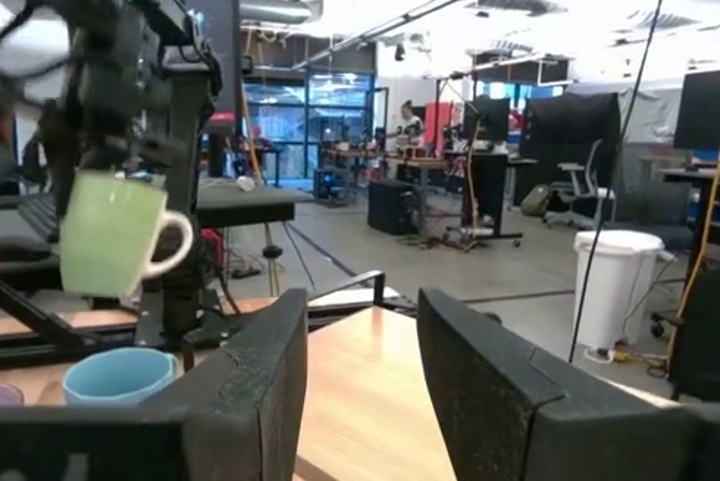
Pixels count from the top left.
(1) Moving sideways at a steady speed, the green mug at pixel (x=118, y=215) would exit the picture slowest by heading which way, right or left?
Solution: Right.
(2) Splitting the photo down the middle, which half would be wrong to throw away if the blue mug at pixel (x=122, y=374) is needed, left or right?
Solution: Left.
